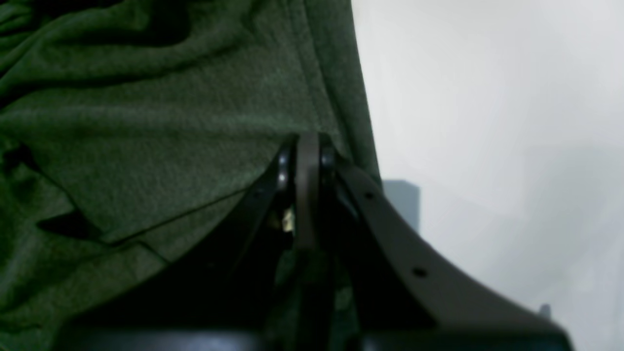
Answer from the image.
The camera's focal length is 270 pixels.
Taking 200 mm as the threshold, is the spot at (x=592, y=273) beyond it from the camera? (yes/no)
no
Give me the direct distance from the spot at (x=592, y=273) to the spot at (x=442, y=266). Reply in plain English.
About 114 mm.
I'd like the distance from the camera to the spot at (x=470, y=229). Reply in plain English.
I'd say 118 mm.
